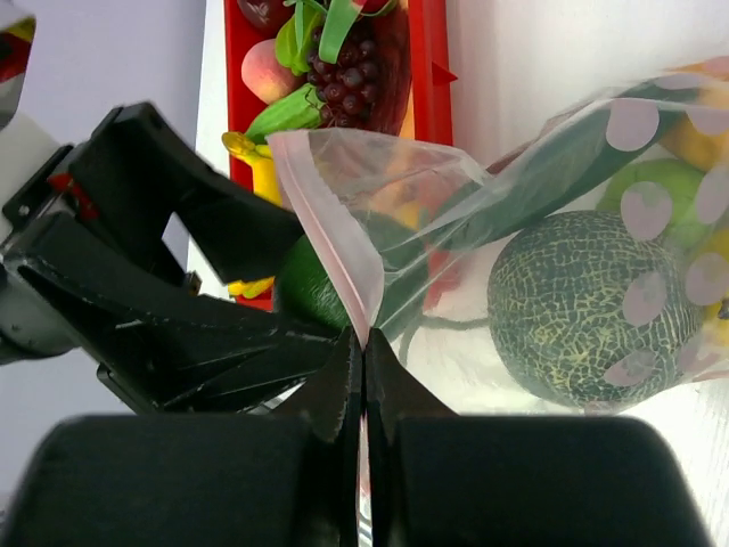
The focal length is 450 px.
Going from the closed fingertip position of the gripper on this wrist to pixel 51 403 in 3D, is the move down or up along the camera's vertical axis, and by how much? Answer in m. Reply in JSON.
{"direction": "down", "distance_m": 0.183}

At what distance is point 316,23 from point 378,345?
442mm

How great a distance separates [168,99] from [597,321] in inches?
30.92

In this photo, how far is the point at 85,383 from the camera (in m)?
0.74

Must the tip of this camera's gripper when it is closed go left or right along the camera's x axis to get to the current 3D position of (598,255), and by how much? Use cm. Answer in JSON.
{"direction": "right", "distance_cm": 10.8}

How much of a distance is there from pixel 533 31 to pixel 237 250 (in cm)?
32.9

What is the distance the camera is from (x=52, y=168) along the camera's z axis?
166 mm

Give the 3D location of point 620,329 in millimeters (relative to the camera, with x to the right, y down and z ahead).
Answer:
(114, 23, 201)

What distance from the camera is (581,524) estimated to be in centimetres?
3.0

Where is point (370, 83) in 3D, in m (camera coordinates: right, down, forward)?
(0.002, -0.198, 0.451)

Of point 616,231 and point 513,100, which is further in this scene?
point 513,100

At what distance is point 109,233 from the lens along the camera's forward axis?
6.95 inches

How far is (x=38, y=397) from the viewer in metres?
0.69

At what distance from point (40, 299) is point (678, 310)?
0.25m

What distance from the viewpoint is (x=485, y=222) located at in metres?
0.23

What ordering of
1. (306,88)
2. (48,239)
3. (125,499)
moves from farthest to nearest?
(306,88), (48,239), (125,499)

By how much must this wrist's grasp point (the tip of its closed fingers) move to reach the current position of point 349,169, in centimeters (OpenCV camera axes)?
(-0.7, -6.6, 4.1)

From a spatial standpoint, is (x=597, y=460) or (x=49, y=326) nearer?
(x=597, y=460)

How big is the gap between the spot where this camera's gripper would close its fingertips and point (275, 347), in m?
0.04

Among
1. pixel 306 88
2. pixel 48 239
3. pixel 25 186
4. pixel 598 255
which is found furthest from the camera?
pixel 306 88

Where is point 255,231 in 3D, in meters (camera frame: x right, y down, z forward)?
(-0.057, -0.024, 0.226)

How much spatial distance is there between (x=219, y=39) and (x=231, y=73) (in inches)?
8.37

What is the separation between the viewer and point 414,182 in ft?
0.69

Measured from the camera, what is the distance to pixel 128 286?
141mm

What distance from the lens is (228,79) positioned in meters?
0.56

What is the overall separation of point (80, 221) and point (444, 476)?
0.594 ft
